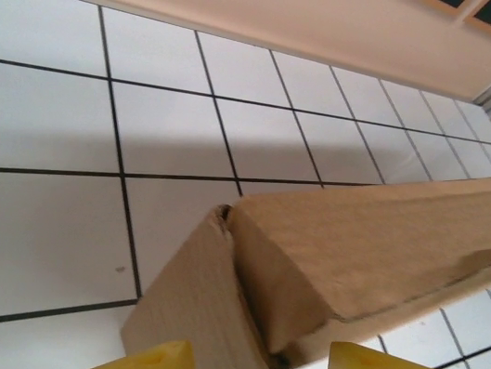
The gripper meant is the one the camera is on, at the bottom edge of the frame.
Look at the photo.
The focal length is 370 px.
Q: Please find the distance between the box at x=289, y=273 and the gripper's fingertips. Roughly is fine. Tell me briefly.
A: Close to 2 centimetres.
